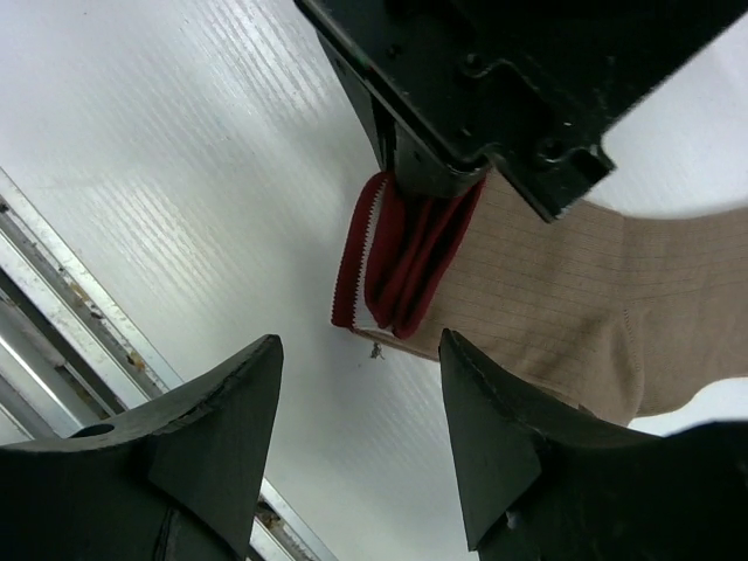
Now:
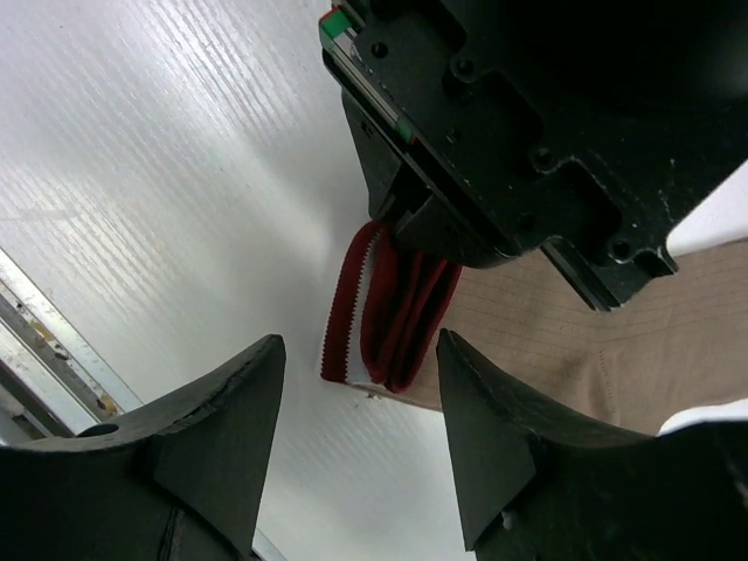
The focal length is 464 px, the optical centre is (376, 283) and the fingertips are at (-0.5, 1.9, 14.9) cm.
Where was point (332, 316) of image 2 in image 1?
[342, 265]
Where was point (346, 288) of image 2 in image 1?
[355, 238]
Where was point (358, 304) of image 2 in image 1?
[366, 252]
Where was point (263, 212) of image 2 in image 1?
[269, 175]
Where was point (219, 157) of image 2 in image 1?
[225, 126]
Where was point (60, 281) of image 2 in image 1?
[88, 242]
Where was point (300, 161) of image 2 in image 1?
[305, 126]
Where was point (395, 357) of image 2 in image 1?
[400, 301]
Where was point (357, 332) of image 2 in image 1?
[363, 278]
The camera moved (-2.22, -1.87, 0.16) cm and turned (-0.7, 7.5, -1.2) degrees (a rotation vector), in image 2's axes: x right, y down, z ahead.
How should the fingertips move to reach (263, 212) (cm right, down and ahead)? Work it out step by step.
Match in image 1: (269, 175)
Lens distortion: small
With the camera's turn undone = (269, 175) rotated by (0.7, -7.5, 1.2) degrees = (205, 162)
Parallax in x = 205 - 263 = -58 px
Pixels from centre = 205 - 376 = -171 px
Depth = (focal length * move right - pixels from centre * move ahead) / parallax = (464 * (-2.22) - (-171) * 0.16) / (-58) = (-1030.08 - (-27.36)) / (-58) = -1002.72 / (-58) = 17.3 cm
Right of the camera = (x - centre x) * depth / focal length = (263 - 376) * 17.3 / 464 = -4.2 cm
Down from the camera = (y - centre y) * depth / focal length = (212 - 283) * 17.3 / 464 = -2.6 cm
Offset = (right, down, depth) - fingertips = (-4.2, -2.6, 17.3) - (-0.5, 1.9, 14.9) = (-3.7, -4.5, 2.4) cm
If I closed now, would that point be between the fingertips? no
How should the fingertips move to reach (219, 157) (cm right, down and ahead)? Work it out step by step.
Match in image 1: (225, 126)
Lens distortion: small
With the camera's turn undone = (225, 126) rotated by (0.7, -7.5, 1.2) degrees = (157, 107)
Parallax in x = 157 - 219 = -62 px
Pixels from centre = 157 - 376 = -219 px
Depth = (focal length * move right - pixels from centre * move ahead) / parallax = (464 * (-2.22) - (-219) * 0.16) / (-62) = (-1030.08 - (-35.04)) / (-62) = -995.04 / (-62) = 16.0 cm
Right of the camera = (x - centre x) * depth / focal length = (219 - 376) * 16.0 / 464 = -5.4 cm
Down from the camera = (y - centre y) * depth / focal length = (157 - 283) * 16.0 / 464 = -4.3 cm
Offset = (right, down, depth) - fingertips = (-5.4, -4.3, 16.0) - (-0.5, 1.9, 14.9) = (-4.9, -6.2, 1.1) cm
If I closed now, would that point be between the fingertips? no
